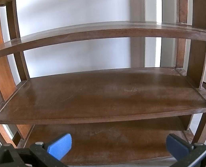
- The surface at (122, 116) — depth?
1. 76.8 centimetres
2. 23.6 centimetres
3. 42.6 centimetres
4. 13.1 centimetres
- 3
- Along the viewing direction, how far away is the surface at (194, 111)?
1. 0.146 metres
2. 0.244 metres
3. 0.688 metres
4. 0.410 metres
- 4
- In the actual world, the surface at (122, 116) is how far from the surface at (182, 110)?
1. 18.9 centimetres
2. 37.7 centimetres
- 1
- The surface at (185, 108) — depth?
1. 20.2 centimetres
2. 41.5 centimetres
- 2
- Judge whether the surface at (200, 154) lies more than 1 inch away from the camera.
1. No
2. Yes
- 2
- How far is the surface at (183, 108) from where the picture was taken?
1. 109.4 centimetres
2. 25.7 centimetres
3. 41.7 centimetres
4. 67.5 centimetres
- 3
